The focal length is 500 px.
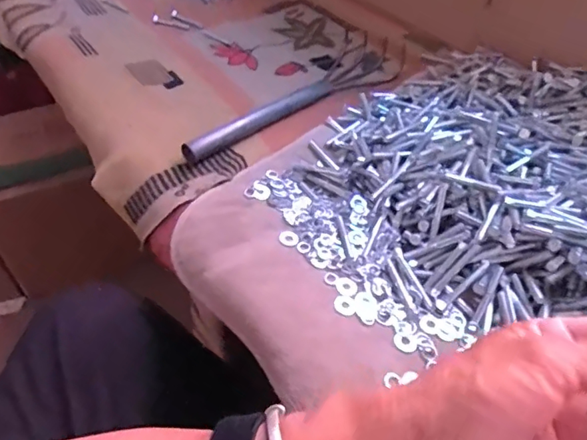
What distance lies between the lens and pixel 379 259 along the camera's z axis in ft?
1.416

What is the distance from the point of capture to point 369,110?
0.546 meters

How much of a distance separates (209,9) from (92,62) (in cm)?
20.8

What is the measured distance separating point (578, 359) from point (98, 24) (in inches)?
27.13

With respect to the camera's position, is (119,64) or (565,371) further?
(119,64)

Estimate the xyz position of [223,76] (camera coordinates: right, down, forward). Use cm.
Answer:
(-8.8, -18.0, 61.5)

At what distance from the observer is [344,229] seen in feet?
1.488

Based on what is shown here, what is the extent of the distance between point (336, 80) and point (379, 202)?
23.2 cm

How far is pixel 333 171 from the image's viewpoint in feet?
1.613

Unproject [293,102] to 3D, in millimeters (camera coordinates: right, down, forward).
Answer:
(0, -134, 565)

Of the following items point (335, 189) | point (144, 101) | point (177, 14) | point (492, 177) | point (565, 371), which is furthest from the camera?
point (177, 14)

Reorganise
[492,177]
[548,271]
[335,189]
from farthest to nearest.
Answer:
1. [335,189]
2. [492,177]
3. [548,271]

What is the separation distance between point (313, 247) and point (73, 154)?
1.595 ft

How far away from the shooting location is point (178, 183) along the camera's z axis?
0.479 meters

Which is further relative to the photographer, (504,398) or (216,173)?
(216,173)

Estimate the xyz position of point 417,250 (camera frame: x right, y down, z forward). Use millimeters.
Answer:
(106, 26, 426)

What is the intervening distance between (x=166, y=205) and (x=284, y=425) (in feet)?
0.956

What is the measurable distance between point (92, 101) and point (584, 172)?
0.506 m

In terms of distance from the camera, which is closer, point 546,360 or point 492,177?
point 546,360

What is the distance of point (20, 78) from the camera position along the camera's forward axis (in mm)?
1002

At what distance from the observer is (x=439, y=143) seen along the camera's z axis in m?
0.469

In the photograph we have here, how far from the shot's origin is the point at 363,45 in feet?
2.172

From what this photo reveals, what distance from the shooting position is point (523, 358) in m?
0.203
